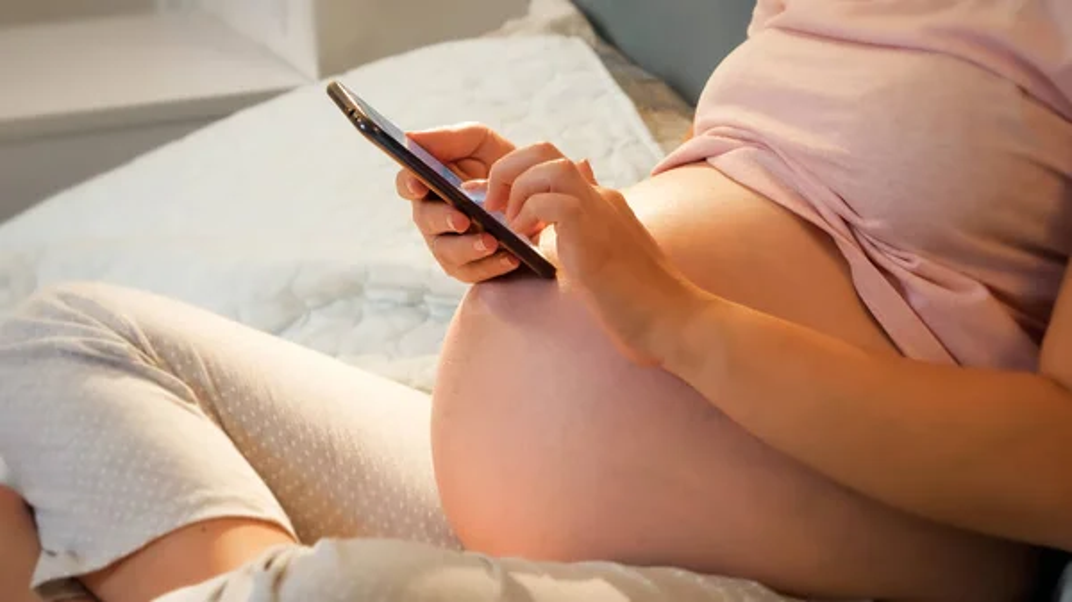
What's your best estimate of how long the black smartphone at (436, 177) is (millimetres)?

150 millimetres.

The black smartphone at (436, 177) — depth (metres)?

0.909 metres, roughly.

